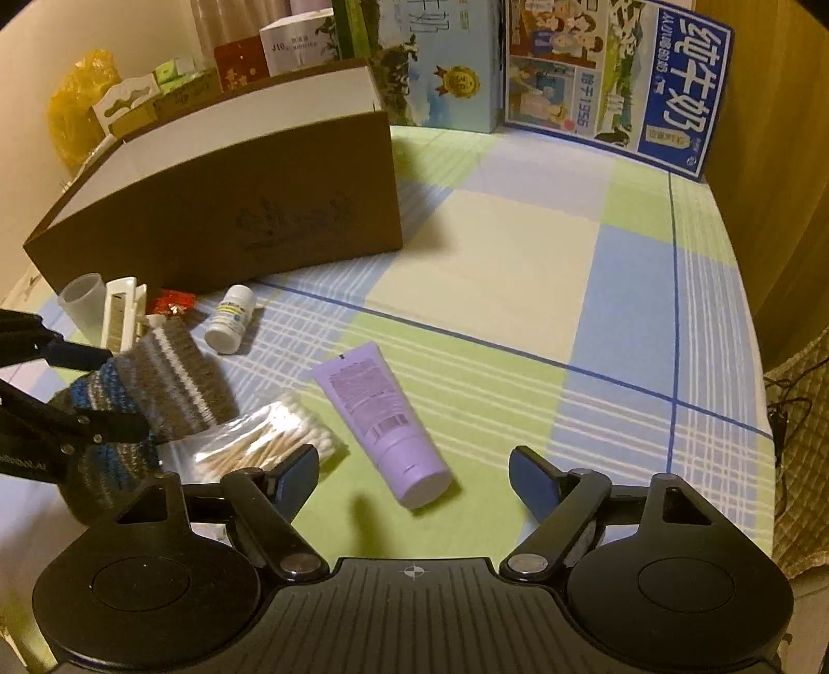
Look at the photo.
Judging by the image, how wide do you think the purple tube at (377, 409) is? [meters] 0.032 meters or so.
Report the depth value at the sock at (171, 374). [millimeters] Around 205 millimeters.
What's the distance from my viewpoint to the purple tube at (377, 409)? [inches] Depth: 7.7 inches.
